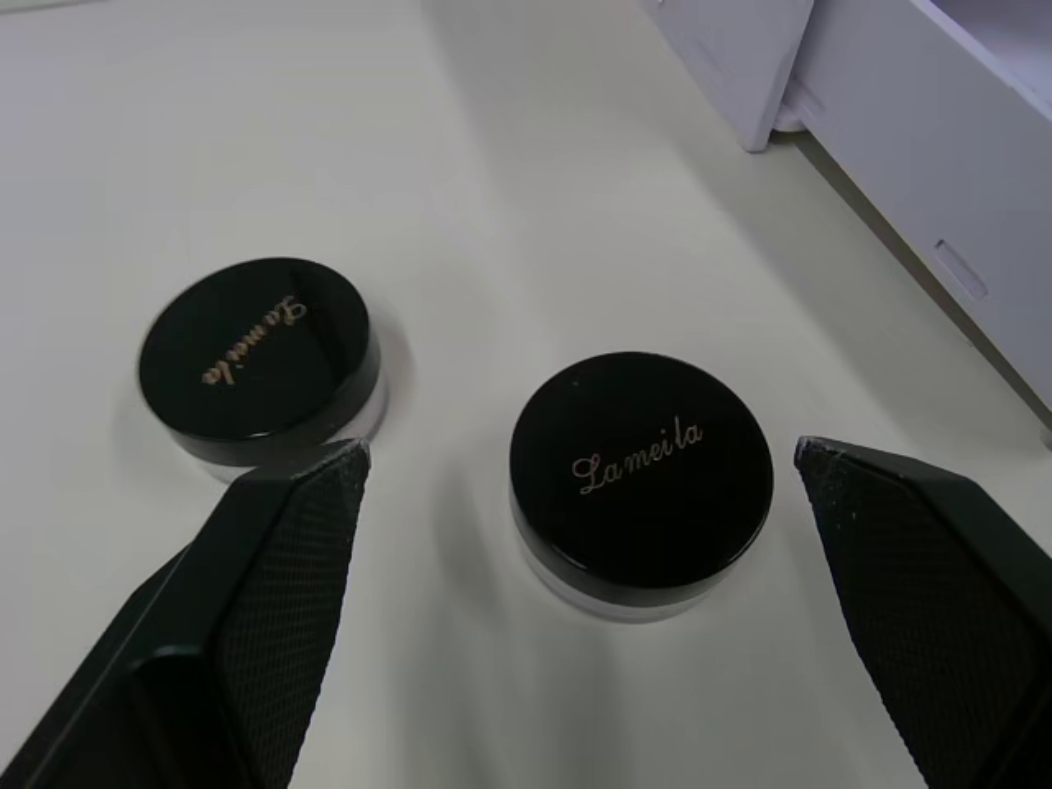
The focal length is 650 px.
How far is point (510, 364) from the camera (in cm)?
18.2
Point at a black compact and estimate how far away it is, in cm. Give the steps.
Pixel: (645, 475)
Edge pixels: (540, 389), (724, 573)
Size in pixels = √((724 - 540)² + (573 - 389)²) = 260 px
Physical size ≈ 5.1 cm
Distance = focal length · physical size / size in pixels = 650 · 5.1 / 260 = 12.7 cm
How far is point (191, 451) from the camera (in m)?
0.14
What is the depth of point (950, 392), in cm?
16.8
